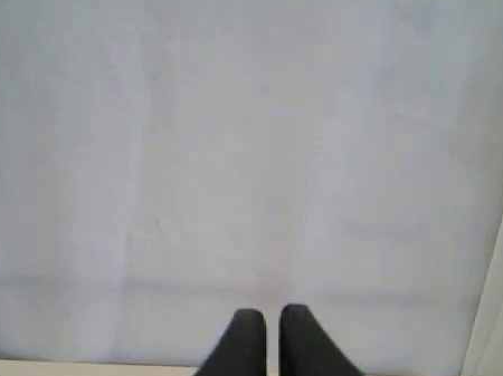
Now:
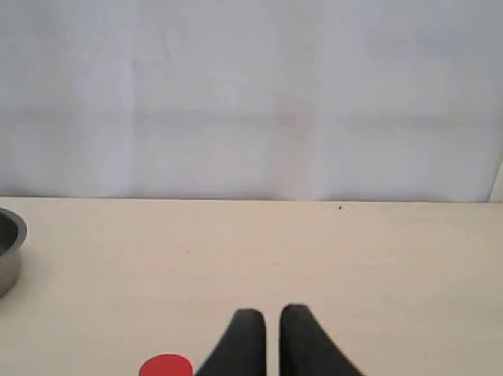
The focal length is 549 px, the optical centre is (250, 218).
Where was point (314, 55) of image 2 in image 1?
[293, 237]
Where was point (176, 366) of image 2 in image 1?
out of view
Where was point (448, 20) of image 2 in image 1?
[412, 213]
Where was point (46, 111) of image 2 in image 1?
[39, 277]
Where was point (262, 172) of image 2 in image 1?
hidden
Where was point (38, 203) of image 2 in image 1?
[18, 366]
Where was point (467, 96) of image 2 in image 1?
[433, 279]
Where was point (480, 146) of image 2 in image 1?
[447, 325]
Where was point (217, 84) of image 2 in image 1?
[203, 258]
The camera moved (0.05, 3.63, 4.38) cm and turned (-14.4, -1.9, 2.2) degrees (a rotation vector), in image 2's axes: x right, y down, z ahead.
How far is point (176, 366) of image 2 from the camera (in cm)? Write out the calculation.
Match in image 1: out of view, so can't triangulate
Depth by eye ≈ 35.4 cm
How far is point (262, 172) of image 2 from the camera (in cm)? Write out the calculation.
Match in image 1: hidden, so can't triangulate
Depth by eye ≈ 72.0 cm
